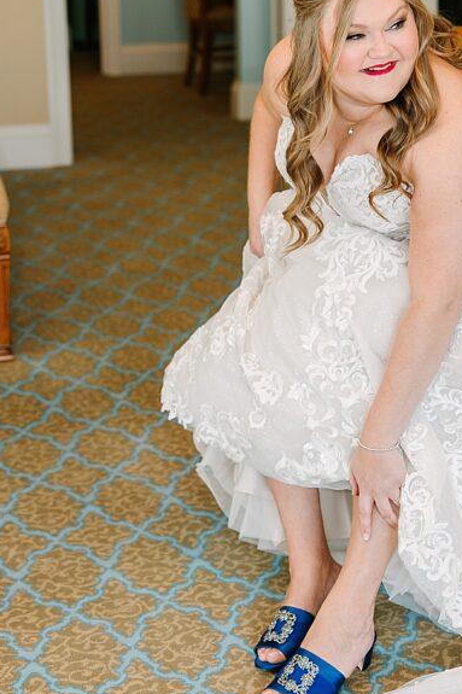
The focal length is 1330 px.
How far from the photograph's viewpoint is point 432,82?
2.09 m

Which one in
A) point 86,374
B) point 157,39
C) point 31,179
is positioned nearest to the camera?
point 86,374

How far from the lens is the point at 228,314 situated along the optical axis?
8.20 feet

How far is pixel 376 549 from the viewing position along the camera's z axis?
2238 millimetres

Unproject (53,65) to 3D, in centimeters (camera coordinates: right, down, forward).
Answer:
(-78, -124, 581)

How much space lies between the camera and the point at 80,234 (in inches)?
198

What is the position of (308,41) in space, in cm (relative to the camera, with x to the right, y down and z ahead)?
(12, -49, 210)

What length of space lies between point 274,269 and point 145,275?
6.93 feet

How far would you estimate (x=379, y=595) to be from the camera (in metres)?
2.64

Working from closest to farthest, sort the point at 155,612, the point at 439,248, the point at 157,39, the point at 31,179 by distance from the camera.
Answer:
the point at 439,248 < the point at 155,612 < the point at 31,179 < the point at 157,39

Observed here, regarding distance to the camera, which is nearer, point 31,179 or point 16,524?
point 16,524

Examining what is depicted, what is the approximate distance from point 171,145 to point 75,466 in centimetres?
343

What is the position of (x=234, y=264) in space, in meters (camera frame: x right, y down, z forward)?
(0.01, -0.29, 4.65)

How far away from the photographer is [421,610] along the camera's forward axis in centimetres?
255

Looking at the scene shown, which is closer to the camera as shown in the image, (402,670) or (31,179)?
(402,670)

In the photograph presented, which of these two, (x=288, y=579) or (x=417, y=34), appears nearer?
(x=417, y=34)

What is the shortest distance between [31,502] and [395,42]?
4.78ft

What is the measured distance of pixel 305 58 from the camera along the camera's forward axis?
6.98 ft

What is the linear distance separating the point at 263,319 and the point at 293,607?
1.76ft

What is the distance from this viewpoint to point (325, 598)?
8.14 feet

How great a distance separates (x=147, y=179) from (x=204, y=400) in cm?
351

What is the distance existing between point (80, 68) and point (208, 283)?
452cm

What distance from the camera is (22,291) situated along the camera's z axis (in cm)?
441
